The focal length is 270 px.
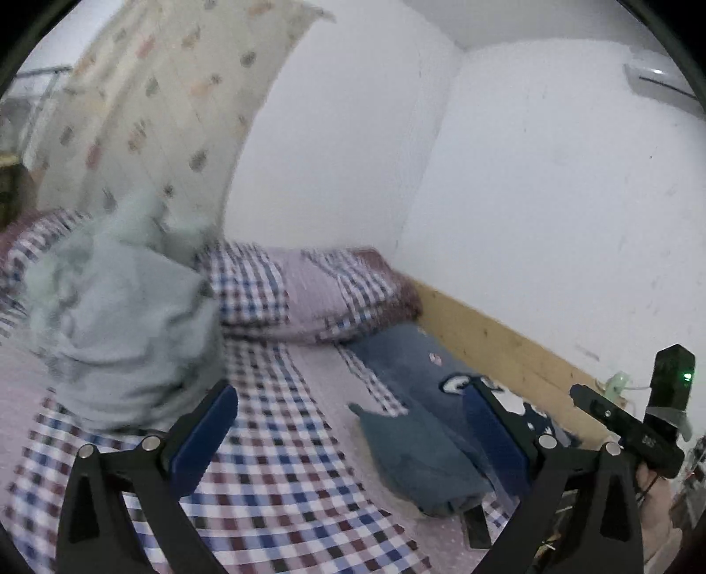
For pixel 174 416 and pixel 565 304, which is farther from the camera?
pixel 565 304

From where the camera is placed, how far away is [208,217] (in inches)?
43.33

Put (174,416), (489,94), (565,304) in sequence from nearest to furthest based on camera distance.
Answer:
1. (174,416)
2. (565,304)
3. (489,94)

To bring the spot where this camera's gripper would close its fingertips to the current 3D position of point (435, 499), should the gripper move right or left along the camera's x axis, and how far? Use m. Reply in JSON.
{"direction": "right", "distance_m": 0.171}

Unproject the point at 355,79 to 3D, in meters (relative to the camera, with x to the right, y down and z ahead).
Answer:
(0.044, -1.234, 1.097)

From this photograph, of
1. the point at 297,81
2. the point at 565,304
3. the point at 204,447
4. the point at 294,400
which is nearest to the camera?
the point at 204,447

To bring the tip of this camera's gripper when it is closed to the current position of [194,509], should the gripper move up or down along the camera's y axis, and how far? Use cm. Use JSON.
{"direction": "down", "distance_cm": 28.9}

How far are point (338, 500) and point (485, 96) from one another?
202.6 centimetres

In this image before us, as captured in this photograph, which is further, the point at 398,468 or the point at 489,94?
the point at 489,94

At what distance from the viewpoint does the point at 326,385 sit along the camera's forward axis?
2.714 feet

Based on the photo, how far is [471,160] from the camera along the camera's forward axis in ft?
4.08

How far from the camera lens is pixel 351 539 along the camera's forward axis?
1.109 feet

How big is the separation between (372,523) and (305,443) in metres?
0.24

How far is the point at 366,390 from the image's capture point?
89.4 cm

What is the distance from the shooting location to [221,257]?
863mm

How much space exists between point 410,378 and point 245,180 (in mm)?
1120

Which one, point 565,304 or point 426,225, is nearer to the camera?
point 565,304

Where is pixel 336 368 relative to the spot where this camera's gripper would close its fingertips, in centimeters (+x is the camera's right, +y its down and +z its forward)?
(-3.9, 18.8, 83.3)

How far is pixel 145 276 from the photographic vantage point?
1.593 ft

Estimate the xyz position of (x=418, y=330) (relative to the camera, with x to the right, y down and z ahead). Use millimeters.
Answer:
(315, 110, 1175)

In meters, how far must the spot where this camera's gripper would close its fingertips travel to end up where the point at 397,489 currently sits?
0.46

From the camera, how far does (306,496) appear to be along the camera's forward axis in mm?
420

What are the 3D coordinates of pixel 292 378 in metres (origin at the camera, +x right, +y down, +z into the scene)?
(-0.165, 0.217, 0.784)

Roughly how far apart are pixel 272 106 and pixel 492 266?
1.28 metres

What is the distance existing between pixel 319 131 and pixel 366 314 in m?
0.94

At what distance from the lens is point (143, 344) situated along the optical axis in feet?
1.33

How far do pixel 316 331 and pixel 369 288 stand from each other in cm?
28.0
